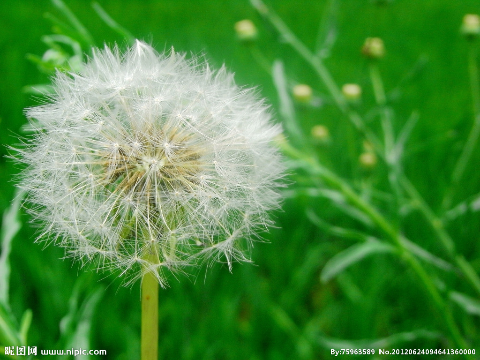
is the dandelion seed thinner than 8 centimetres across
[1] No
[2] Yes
[2]

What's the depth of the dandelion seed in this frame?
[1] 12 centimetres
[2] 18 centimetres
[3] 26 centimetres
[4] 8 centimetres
[1]

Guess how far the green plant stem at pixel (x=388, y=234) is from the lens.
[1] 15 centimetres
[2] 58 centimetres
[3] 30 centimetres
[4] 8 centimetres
[1]

